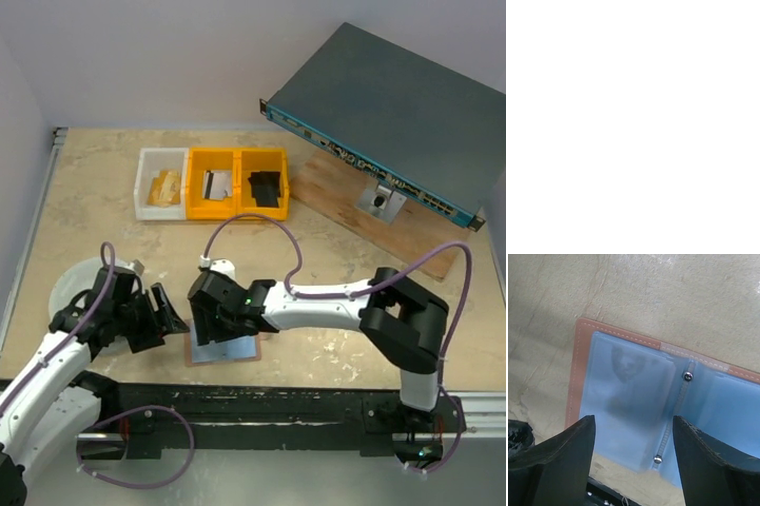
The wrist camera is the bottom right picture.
Compared with the jaws, the card holder seen at <745, 412> is off to the right.
